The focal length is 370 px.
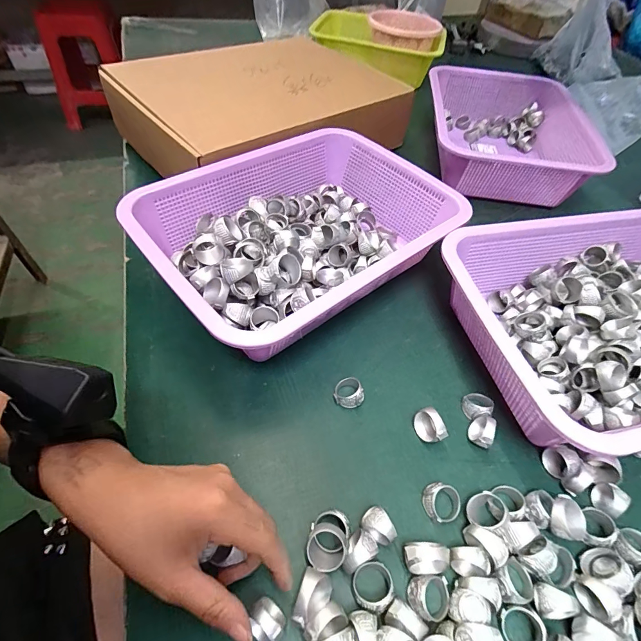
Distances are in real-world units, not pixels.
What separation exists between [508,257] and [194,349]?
1.092 feet

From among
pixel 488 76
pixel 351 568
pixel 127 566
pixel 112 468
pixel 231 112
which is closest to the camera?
pixel 127 566

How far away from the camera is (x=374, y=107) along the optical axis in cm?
51.7

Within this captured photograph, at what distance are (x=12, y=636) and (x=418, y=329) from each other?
0.412 metres

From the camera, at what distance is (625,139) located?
26.03 inches

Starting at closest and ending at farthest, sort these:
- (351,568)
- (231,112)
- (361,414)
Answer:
1. (351,568)
2. (361,414)
3. (231,112)

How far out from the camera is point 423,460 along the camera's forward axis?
0.986 ft

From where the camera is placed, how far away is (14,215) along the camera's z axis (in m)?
1.401

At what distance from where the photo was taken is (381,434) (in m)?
0.312

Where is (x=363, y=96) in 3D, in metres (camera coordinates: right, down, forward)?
(0.059, -0.310, 0.515)

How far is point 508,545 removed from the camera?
0.252m

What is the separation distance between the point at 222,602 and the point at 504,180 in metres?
0.549

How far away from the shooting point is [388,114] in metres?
0.534

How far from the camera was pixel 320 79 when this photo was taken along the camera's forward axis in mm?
521

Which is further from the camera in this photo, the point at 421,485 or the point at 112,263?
the point at 112,263

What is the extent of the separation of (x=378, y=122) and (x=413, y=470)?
18.55 inches

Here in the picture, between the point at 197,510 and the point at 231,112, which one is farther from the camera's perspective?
the point at 231,112

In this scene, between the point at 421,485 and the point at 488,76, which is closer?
the point at 421,485

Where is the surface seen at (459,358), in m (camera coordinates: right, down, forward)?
(0.137, 0.037, 0.367)

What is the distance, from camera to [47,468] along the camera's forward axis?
0.208 meters

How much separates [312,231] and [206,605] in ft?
1.018

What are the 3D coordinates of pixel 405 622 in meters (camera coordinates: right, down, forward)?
(0.050, 0.178, 0.219)

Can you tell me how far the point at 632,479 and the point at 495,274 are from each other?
0.213 metres
